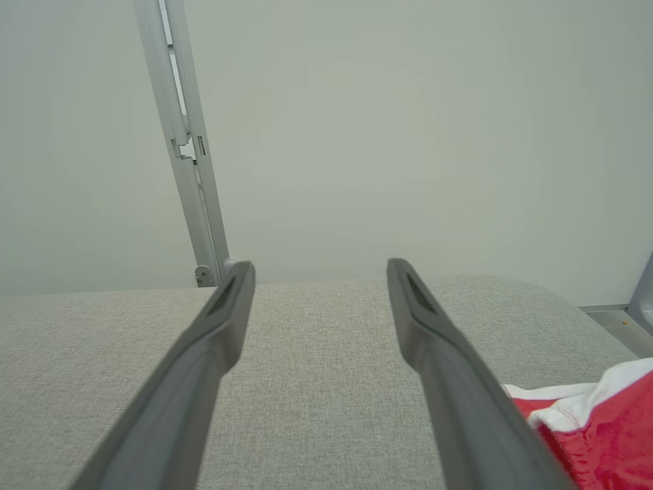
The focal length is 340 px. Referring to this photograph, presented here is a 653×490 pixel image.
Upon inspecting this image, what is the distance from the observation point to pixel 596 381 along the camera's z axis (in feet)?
0.877

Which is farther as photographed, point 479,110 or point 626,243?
point 626,243

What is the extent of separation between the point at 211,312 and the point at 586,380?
0.308 meters

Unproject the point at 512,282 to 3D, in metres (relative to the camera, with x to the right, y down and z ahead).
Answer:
(0.229, 0.047, 0.425)

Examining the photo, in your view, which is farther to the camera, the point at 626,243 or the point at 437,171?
the point at 626,243

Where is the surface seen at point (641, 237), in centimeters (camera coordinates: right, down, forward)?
(66.9, -1.7, 72.6)

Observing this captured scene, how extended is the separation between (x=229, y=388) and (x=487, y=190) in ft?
2.009

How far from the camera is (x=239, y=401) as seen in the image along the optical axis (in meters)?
0.245

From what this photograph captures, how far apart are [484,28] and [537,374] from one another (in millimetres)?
548

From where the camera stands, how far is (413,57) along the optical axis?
57.1cm

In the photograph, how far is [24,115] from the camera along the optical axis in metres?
0.565

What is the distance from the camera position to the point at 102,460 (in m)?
0.052

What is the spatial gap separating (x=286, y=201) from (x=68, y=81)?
439mm

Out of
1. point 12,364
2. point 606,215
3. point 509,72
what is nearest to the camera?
point 12,364

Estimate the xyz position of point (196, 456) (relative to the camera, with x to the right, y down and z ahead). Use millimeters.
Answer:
(-26, 42, 65)

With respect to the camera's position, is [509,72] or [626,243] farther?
[626,243]

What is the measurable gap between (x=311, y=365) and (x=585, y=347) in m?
0.247

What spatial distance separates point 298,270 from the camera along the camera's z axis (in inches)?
29.24

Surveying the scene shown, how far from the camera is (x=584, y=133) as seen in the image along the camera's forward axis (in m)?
0.630

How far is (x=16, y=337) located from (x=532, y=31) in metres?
0.832

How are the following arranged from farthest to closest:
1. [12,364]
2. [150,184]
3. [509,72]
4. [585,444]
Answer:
[150,184]
[509,72]
[12,364]
[585,444]

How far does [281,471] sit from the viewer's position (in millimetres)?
200

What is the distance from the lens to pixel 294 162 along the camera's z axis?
641 mm
